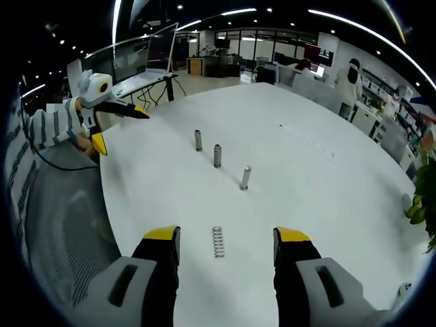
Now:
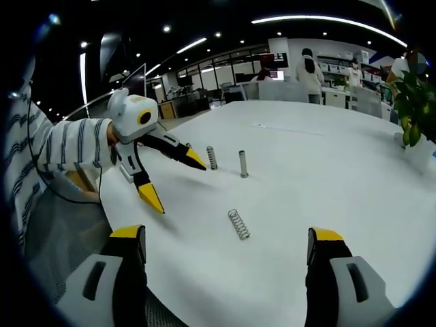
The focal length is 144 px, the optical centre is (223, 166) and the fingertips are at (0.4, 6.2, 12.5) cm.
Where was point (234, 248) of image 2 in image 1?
[207, 263]
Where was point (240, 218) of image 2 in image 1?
[221, 235]
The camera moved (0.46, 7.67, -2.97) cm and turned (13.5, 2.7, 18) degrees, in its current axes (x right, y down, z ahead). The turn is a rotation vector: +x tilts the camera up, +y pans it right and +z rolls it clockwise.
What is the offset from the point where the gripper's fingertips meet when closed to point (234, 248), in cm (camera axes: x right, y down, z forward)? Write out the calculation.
Match in image 1: (207, 263)
Lens distortion: too large to triangulate
Estimated depth ≈ 17.6 cm
Right of the camera ≈ 1.5 cm
Down from the camera ≈ 11.4 cm
From the fingertips = (right, down, depth) - fingertips = (1.5, 11.4, 17.6) - (0.4, 6.2, 12.5) = (1.1, 5.2, 5.1) cm
Between the fingers? no
